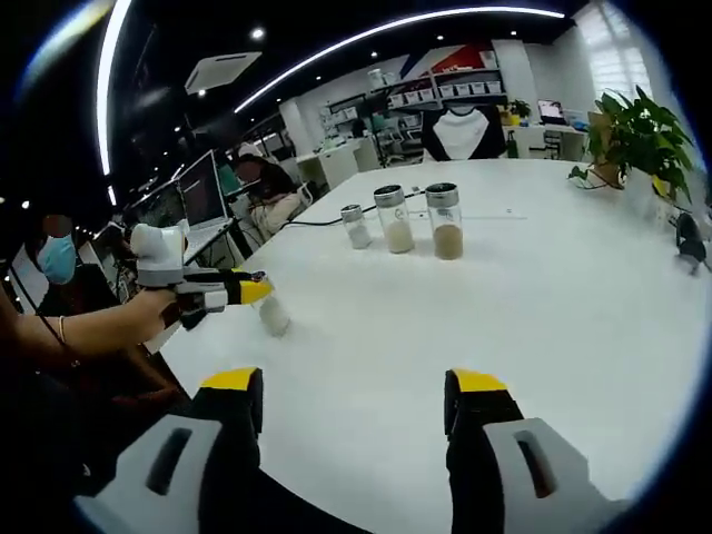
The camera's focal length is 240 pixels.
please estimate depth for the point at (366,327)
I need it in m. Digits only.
0.321
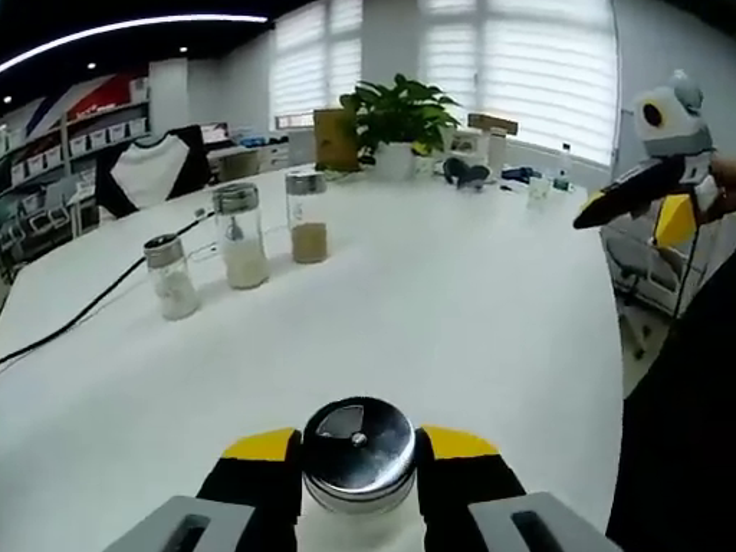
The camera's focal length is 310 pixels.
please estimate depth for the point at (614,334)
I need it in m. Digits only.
0.277
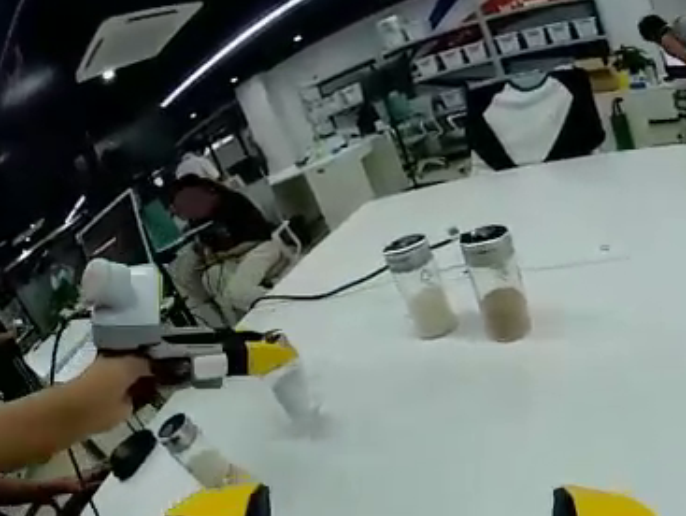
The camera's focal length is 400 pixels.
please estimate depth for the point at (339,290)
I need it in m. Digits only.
0.704
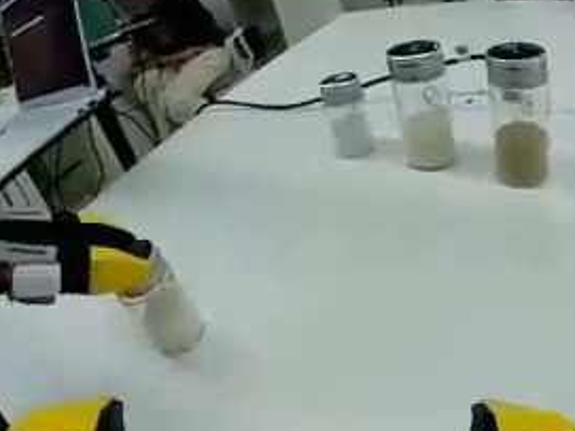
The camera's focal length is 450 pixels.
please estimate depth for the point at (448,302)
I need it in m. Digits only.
0.301
